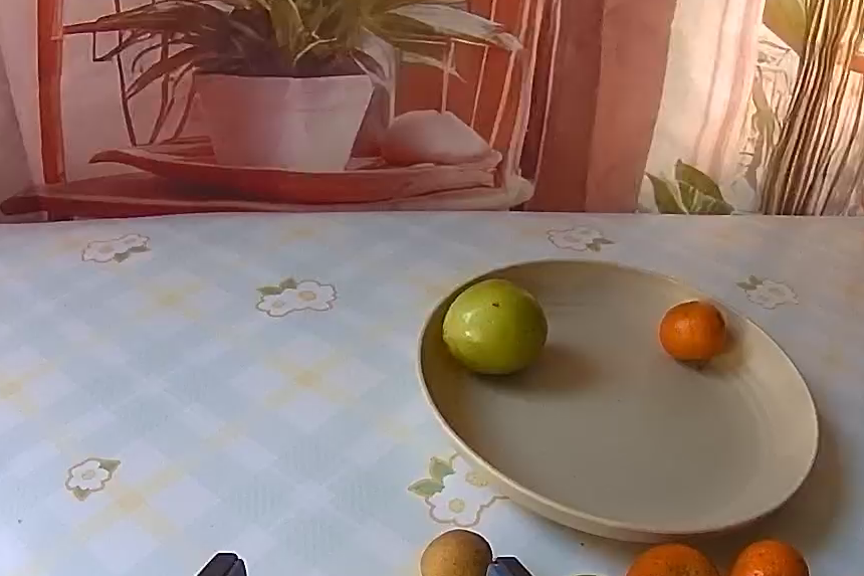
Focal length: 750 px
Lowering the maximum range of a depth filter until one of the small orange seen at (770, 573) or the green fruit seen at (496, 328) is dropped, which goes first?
the green fruit
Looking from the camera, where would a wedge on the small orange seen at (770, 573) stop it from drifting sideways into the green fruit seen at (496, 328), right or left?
left
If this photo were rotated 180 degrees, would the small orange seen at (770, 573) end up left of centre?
yes
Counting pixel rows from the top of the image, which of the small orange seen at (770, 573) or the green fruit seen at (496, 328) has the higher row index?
the small orange
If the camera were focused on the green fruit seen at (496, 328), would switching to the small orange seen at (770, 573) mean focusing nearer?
yes
